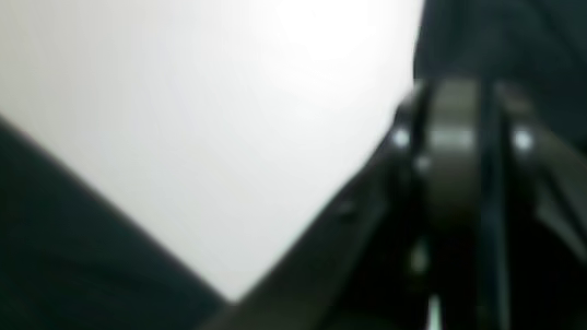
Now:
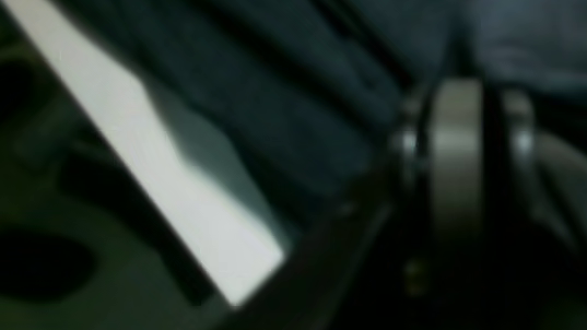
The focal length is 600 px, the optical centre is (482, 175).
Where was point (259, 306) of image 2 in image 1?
on the gripper
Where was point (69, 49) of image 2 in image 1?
out of view
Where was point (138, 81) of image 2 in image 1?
out of view
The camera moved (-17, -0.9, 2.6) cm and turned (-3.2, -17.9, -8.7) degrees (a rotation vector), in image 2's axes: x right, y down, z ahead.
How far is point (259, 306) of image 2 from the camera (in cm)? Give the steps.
Match in image 1: it moves with the camera, so can't triangulate
Depth ≈ 6.8 cm
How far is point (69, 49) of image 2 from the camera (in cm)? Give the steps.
Match in image 1: out of view, so can't triangulate
Depth ≈ 21.3 cm
